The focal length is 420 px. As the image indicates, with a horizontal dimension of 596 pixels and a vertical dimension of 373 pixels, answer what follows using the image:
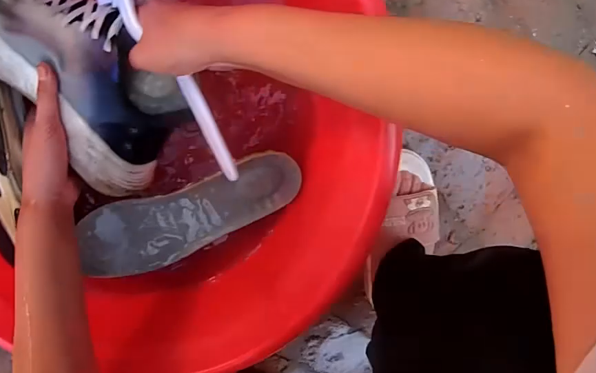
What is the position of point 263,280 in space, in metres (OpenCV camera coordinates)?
(-0.037, 0.100, 0.441)

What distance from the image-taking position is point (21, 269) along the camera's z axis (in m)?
0.311

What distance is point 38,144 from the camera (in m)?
0.321

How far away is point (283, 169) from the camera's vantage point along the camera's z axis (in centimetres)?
42.7

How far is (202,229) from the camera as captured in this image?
44.8cm

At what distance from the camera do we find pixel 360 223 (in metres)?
0.346

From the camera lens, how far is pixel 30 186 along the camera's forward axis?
32.5 centimetres

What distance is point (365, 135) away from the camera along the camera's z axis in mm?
334

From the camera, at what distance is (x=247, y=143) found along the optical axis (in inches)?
15.91

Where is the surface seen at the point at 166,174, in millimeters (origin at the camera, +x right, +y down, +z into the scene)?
(-133, -10, 414)

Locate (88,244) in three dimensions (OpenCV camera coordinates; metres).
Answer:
(-0.238, 0.073, 0.439)

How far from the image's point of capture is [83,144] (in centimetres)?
34.2
